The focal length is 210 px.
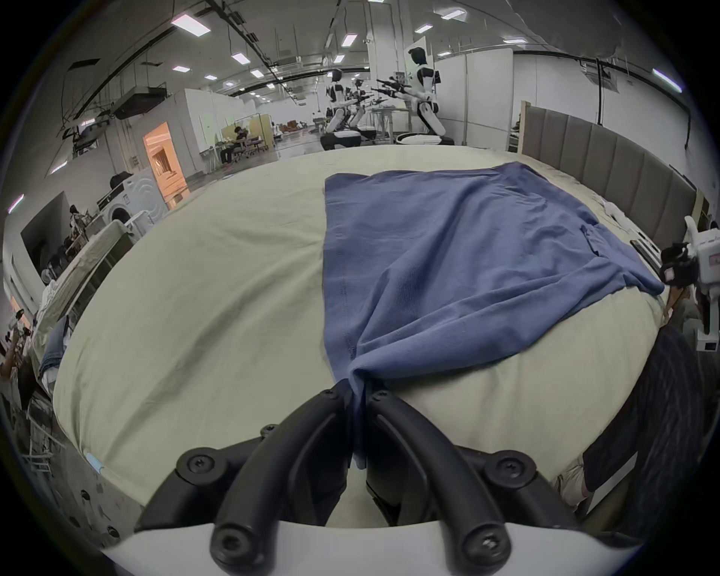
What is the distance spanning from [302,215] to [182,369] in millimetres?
287

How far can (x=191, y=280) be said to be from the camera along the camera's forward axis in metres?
0.248

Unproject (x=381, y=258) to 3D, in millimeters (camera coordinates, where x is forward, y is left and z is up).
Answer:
(233, -24, 33)

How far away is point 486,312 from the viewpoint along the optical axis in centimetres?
15.1

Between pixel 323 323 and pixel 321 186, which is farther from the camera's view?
pixel 321 186

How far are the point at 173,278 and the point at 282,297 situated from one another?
235mm

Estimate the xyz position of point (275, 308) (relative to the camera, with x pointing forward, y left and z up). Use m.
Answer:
(0.194, 0.082, -0.019)

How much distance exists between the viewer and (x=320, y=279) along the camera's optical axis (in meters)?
0.216

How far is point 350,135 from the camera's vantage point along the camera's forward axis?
3090 mm

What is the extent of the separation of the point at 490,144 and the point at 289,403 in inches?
139.49

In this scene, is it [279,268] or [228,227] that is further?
[228,227]

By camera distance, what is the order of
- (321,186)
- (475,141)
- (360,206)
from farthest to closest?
1. (475,141)
2. (321,186)
3. (360,206)

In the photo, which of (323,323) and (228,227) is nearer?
(323,323)

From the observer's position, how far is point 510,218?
0.837 ft

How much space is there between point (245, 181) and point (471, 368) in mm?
857

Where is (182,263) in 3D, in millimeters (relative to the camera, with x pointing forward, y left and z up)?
(289, 313, 46)

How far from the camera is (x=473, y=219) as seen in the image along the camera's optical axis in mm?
264

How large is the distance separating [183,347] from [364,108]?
5.413 m

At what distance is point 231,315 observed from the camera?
0.631 feet

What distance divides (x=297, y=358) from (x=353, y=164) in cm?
62.0

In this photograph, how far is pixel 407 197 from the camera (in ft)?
1.120

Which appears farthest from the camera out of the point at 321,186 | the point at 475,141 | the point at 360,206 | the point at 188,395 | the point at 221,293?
the point at 475,141

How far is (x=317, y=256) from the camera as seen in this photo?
0.245m
